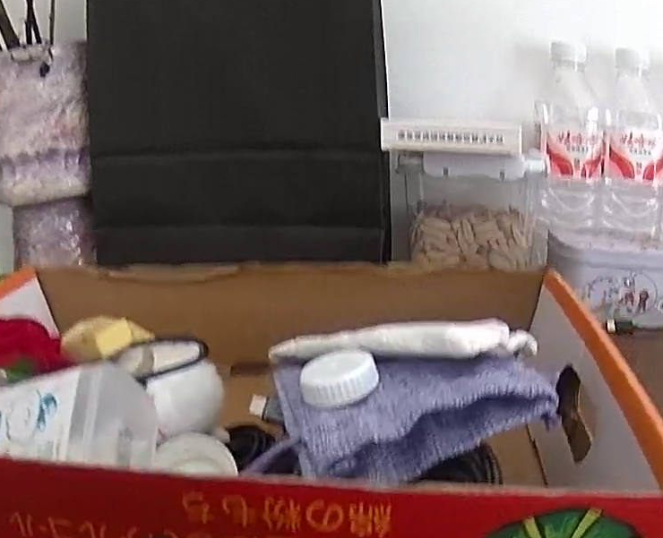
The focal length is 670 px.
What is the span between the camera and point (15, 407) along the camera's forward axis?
216mm

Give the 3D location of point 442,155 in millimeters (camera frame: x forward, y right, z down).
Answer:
(493, 83, -87)

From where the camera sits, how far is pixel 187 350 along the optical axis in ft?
0.935

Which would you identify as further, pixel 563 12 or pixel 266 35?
pixel 563 12

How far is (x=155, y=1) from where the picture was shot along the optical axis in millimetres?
525

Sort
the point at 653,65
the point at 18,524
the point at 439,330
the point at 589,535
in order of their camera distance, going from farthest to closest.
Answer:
the point at 653,65 > the point at 439,330 > the point at 18,524 > the point at 589,535

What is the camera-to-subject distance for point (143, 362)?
0.870 feet

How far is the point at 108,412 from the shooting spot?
8.55 inches

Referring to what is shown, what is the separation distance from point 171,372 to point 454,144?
27.5 cm

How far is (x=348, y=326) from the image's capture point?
1.297 ft

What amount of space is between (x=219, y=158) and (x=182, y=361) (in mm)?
302

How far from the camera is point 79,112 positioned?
1.857ft

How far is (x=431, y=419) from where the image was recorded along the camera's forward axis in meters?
0.210

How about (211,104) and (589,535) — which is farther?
(211,104)

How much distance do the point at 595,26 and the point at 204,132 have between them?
375 millimetres

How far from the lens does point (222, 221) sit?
0.557 m

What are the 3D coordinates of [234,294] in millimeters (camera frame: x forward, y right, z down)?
(399, -58, 15)

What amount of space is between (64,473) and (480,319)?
0.881 feet

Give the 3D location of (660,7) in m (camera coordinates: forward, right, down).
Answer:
(0.554, 0.318, -0.265)

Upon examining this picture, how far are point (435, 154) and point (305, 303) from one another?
0.567 ft

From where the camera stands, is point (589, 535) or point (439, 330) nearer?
point (589, 535)

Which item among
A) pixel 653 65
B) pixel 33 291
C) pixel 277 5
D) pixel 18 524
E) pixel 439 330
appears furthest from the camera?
pixel 653 65

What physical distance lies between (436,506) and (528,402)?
0.060 metres
